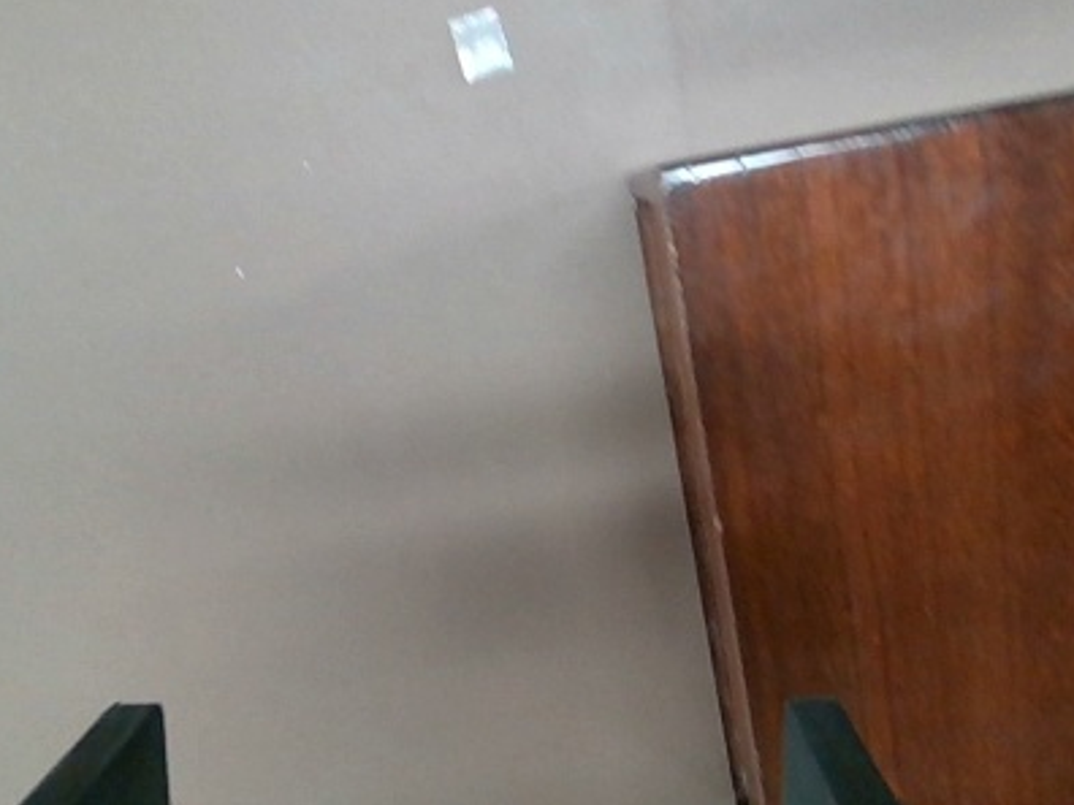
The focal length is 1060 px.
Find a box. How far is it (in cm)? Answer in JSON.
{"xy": [1053, 491], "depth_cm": 32.6}
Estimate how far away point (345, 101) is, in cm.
52.0
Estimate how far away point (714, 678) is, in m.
0.556
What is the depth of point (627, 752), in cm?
56.3
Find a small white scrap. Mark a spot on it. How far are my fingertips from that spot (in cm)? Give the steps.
Where the fingertips would meet: pixel (476, 739), depth ≈ 16.4 cm
Small white scrap: pixel (484, 44), depth ≈ 51.5 cm
Ahead = object depth - fingertip depth = 51.5 - 16.4 = 35.1 cm
Right of the fingertips ≈ -1.8 cm
Down from the fingertips ≈ -20.8 cm
Distance = √(ahead² + right² + down²) = √(35.1² + (-1.8)² + (-20.8)²) = 40.8 cm
